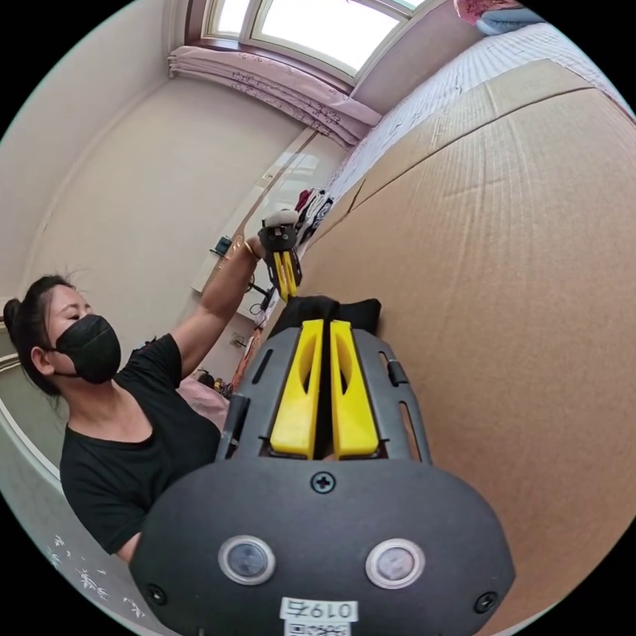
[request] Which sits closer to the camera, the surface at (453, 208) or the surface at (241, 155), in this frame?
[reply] surface at (453, 208)
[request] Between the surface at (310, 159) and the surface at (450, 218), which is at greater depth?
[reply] surface at (310, 159)
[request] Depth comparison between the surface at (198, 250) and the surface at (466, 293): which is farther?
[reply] surface at (198, 250)
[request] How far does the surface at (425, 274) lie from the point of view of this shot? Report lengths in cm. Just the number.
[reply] 31.6
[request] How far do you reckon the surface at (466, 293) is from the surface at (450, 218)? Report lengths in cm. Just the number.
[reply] 17.6
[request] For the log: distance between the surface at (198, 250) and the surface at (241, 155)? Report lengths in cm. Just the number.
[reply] 174.6
